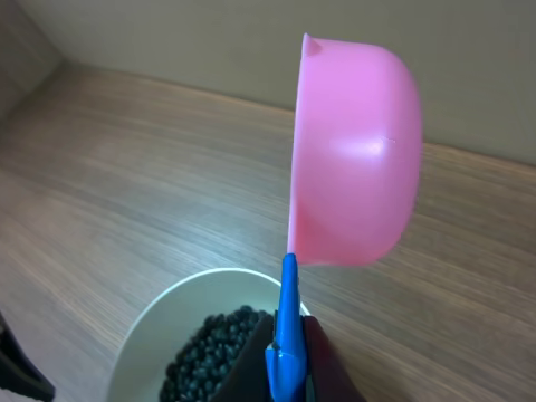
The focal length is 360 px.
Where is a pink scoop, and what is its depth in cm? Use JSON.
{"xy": [359, 124], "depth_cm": 10.2}
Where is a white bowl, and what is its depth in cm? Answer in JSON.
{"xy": [220, 289], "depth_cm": 31.2}
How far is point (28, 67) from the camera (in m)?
0.742
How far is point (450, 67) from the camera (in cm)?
34.2
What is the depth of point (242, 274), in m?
0.290
